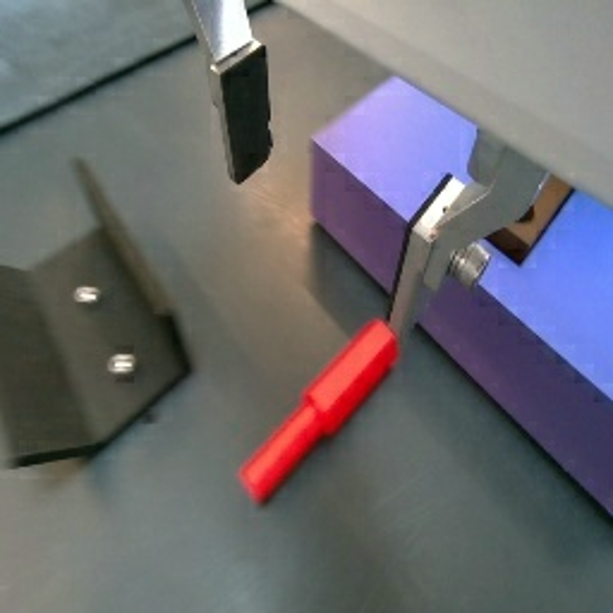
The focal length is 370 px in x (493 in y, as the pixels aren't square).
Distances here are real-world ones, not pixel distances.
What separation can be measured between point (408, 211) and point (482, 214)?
118mm

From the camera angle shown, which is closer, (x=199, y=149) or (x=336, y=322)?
(x=336, y=322)

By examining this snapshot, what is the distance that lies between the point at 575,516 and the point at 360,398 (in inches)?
4.52

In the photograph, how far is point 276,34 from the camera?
41.1 cm

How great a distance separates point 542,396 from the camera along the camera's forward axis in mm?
183

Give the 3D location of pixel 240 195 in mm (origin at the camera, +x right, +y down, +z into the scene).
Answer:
(-46, -65, 292)

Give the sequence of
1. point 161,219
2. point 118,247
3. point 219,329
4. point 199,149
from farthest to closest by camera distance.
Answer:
point 199,149 > point 161,219 > point 219,329 > point 118,247

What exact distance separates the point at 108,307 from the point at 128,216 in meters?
0.070

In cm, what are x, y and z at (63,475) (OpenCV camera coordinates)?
(-12.4, 6.7, 19.4)

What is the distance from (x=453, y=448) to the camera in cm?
20.1

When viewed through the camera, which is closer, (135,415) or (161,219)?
(135,415)

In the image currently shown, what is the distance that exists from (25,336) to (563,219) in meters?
0.306

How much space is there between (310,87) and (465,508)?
0.997 feet

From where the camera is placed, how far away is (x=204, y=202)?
0.289 metres

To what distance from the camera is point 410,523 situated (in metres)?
0.184

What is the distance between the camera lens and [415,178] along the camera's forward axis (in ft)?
0.721

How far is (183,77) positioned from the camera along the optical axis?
0.371 meters

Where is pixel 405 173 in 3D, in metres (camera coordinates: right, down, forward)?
(0.063, -0.059, 0.222)

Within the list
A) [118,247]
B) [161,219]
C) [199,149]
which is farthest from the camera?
[199,149]

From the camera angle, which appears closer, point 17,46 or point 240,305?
point 240,305

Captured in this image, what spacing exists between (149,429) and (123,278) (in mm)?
83

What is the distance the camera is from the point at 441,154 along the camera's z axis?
0.755ft

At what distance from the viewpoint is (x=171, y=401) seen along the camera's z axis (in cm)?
21.4
